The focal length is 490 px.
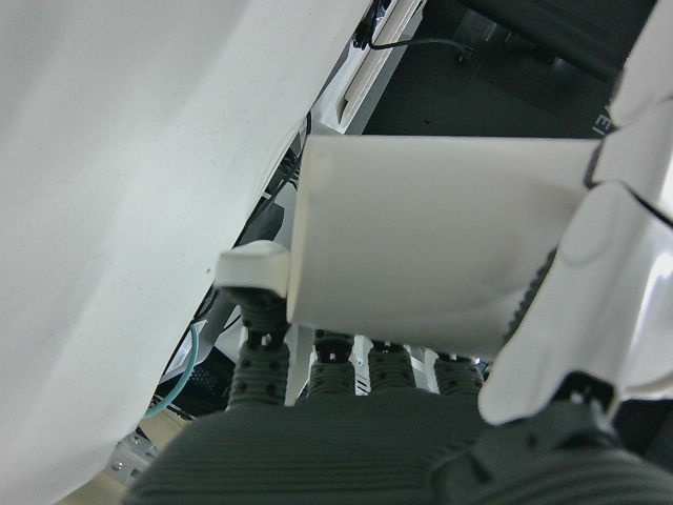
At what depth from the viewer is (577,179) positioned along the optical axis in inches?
3.66

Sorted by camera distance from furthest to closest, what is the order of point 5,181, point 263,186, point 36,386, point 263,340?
point 263,186 > point 36,386 > point 5,181 > point 263,340

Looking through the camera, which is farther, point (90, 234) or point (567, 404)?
point (90, 234)

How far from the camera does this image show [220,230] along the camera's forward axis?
40.0 cm

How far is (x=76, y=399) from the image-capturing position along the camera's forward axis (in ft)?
1.034

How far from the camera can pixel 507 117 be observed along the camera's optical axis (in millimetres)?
627

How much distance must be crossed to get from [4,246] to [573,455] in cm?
19.7

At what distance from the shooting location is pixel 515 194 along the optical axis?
0.095 meters

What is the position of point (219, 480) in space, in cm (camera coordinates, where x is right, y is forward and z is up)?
(-1.9, 7.7, -3.6)

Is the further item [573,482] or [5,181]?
[5,181]

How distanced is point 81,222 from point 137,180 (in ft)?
0.120

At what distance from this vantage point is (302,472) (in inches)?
3.09

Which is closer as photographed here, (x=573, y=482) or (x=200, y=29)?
(x=573, y=482)

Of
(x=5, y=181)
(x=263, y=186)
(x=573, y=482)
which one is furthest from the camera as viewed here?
(x=263, y=186)

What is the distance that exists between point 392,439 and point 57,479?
0.374 meters

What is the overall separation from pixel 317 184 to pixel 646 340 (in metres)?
0.067

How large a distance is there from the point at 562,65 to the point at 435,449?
0.651 metres

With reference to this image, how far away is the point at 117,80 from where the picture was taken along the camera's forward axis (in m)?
0.190

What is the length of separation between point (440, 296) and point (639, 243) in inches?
1.48

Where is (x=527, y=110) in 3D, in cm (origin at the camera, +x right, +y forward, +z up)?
(24.2, 62.2, 18.5)

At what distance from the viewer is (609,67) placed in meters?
0.545

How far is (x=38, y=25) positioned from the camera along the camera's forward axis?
5.71 inches

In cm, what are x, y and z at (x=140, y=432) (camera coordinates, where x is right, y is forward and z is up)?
(-19.3, 47.6, -17.3)
